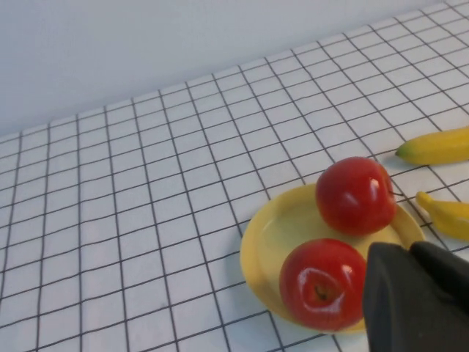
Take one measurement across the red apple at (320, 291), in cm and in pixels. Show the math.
Real size ≈ 7.6 cm
Endpoints: (318, 329), (325, 238)
Size in pixels = √((325 − 318)² + (329 − 238)²) = 91 px
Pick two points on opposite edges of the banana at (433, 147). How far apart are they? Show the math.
Real size ≈ 3.5 cm
Endpoints: (431, 133), (436, 164)
Size in pixels = √((436 − 431)² + (164 − 133)²) = 31 px
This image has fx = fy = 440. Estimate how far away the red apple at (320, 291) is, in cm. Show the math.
Depth = focal length × real size / size in pixels = 440 × 7.6 / 91 = 36.7 cm
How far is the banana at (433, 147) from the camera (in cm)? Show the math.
Depth = focal length × real size / size in pixels = 440 × 3.5 / 31 = 49.7 cm
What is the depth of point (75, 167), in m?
0.64
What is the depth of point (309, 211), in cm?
49.5
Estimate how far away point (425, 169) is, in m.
0.50
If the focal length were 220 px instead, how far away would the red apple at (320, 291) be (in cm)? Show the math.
Depth = focal length × real size / size in pixels = 220 × 7.6 / 91 = 18.4 cm
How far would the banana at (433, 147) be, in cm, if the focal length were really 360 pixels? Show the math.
Depth = focal length × real size / size in pixels = 360 × 3.5 / 31 = 40.6 cm
